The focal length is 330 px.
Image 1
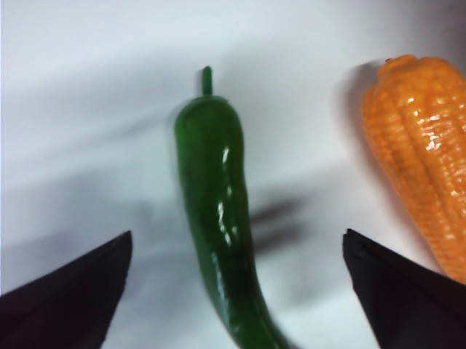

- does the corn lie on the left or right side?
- Right.
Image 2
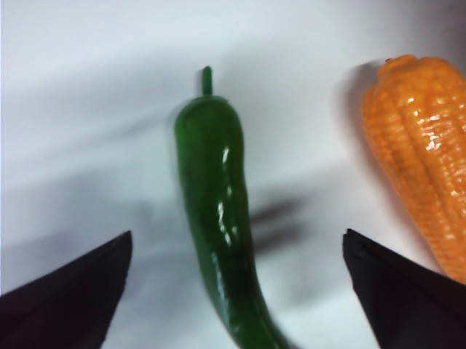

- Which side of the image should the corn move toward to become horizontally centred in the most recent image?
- Left.
